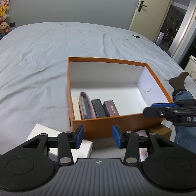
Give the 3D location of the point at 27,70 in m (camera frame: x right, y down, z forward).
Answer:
(-0.255, -0.099, 0.337)

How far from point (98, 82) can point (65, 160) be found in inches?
13.97

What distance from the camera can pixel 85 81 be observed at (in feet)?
1.262

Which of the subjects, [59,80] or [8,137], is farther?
[59,80]

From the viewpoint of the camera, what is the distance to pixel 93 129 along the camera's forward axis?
0.217m

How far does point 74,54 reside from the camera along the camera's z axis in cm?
48.4

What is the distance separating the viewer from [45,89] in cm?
31.1

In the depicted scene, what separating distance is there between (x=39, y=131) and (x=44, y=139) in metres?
0.157

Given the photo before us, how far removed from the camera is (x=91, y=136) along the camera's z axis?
0.792ft

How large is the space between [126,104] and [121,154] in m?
0.178

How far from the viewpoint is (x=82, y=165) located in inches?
2.20

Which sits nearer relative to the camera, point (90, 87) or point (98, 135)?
point (98, 135)

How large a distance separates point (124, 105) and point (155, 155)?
31.0 cm

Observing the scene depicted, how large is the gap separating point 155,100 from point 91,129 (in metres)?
0.247

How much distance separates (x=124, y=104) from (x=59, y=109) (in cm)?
20.5

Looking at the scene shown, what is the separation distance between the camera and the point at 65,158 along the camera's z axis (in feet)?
0.206

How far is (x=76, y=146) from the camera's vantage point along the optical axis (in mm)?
95

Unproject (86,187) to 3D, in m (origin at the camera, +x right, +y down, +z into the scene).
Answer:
(-0.006, 0.042, 0.040)

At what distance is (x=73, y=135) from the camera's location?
4.07 inches

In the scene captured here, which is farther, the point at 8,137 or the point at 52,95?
the point at 52,95

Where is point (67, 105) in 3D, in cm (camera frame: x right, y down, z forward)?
(-8.0, 1.9, 29.5)
